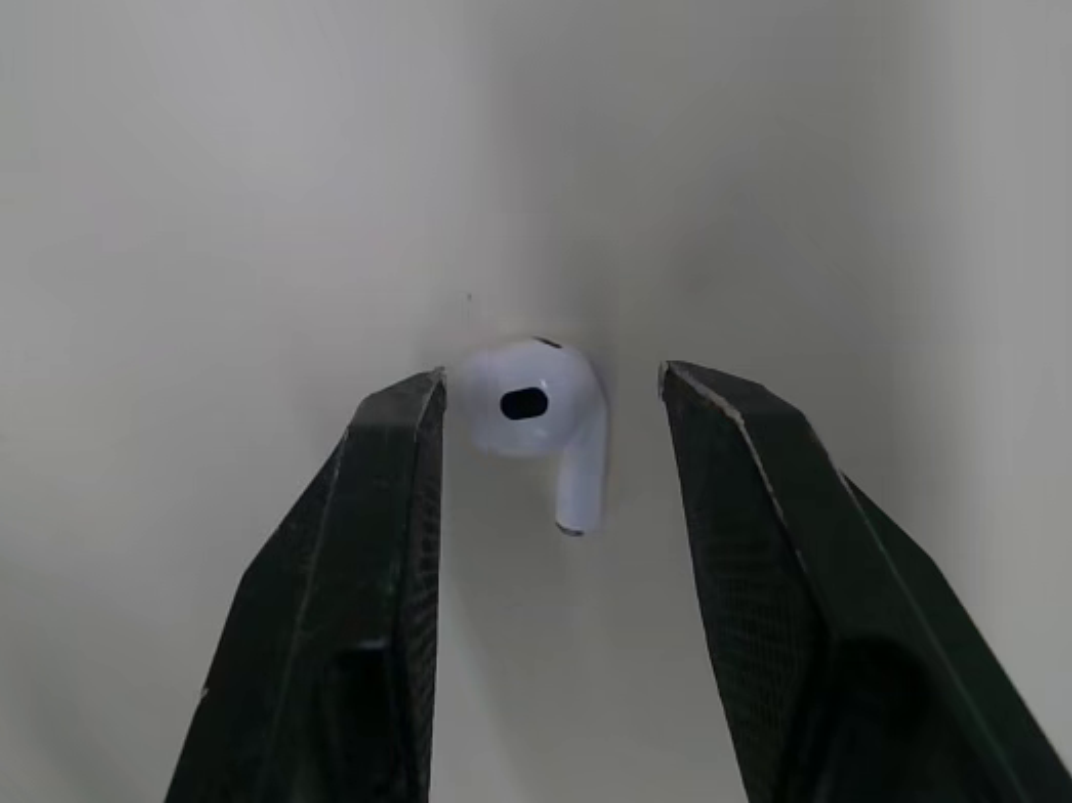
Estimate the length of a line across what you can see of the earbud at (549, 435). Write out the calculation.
Physical size ≈ 1.7 cm
Endpoints: (502, 456), (605, 411)
Size in the image = √((605 − 502)² + (456 − 411)²) = 112 px
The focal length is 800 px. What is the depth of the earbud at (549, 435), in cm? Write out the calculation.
Distance from the camera = focal length × physical size / size in the image = 800 × 1.7 / 112 = 12.1 cm
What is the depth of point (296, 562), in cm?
6.6
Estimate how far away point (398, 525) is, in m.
0.067
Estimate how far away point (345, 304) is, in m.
0.114
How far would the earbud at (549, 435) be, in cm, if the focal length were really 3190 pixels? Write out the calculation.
Distance from the camera = focal length × physical size / size in the image = 3190 × 1.7 / 112 = 48.4 cm
